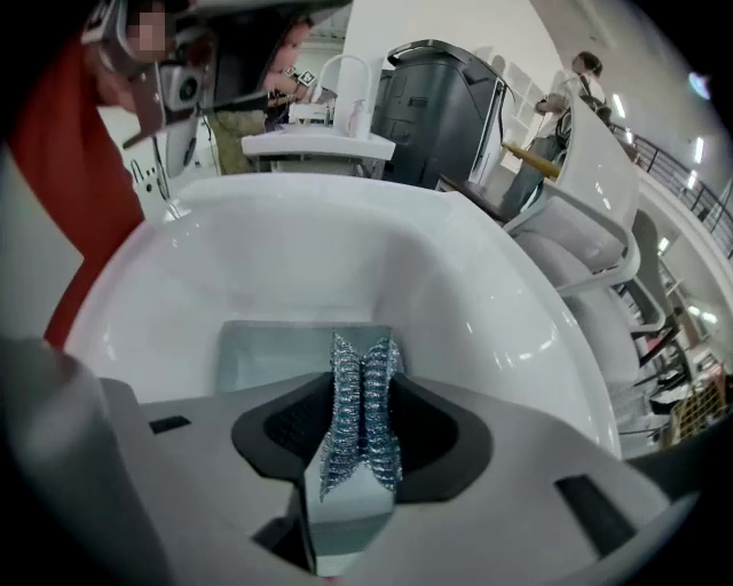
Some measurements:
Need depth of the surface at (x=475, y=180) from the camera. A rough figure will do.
About 0.81 meters from the camera.
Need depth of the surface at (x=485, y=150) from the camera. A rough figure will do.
About 0.67 meters from the camera.
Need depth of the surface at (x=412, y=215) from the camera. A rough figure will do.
About 0.18 meters from the camera.
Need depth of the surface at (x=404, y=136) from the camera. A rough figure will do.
About 0.69 meters from the camera.
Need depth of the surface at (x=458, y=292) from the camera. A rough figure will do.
About 0.13 meters from the camera.
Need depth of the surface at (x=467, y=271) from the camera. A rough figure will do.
About 0.14 meters from the camera.
